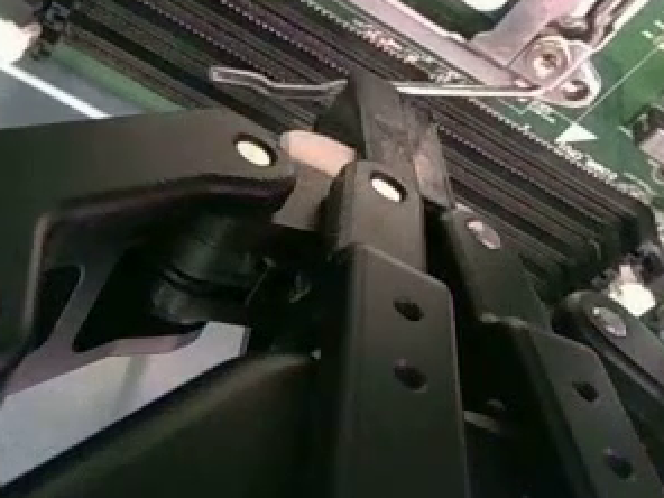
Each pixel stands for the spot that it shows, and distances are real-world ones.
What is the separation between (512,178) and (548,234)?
1.9 centimetres

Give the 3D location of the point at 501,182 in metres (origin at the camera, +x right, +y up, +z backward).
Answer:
(0.039, 0.016, -0.207)

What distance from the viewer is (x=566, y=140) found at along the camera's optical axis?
0.20 meters

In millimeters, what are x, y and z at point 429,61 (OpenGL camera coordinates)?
(21, 40, -188)

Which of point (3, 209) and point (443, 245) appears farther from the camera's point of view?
point (443, 245)

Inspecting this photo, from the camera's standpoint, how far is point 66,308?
0.311 ft

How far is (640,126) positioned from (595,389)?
10.9cm

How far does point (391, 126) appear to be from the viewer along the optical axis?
141 millimetres

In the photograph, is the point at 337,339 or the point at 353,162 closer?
the point at 337,339

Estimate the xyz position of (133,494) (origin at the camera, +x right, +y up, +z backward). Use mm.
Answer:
(-15, -18, -68)

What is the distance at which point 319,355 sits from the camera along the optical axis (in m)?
0.09

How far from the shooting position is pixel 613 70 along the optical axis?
0.604 feet

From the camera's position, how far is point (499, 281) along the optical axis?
117 mm

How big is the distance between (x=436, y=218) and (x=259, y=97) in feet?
0.27

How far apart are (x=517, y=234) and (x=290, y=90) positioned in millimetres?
66

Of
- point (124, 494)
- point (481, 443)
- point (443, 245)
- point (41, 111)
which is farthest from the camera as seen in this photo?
point (41, 111)

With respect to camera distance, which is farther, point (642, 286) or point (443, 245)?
point (642, 286)

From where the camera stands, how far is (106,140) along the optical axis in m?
0.10

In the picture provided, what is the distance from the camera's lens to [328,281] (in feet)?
0.33

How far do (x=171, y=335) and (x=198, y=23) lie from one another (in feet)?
0.31

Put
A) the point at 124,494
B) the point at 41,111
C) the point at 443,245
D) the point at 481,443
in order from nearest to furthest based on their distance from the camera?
1. the point at 124,494
2. the point at 481,443
3. the point at 443,245
4. the point at 41,111

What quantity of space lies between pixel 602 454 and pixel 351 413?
2.7 cm

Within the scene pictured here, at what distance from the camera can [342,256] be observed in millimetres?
100
